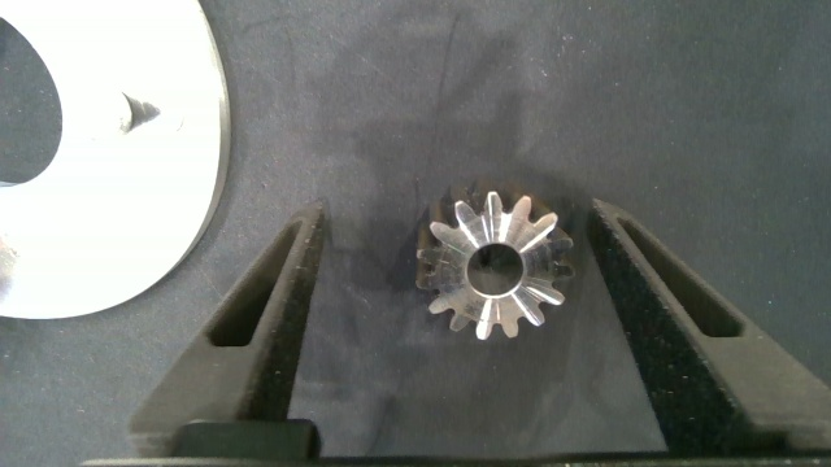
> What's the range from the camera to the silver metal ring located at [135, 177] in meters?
about 0.124 m
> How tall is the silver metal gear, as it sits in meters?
about 0.022 m
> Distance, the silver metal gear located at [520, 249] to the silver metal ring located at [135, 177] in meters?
about 0.113 m
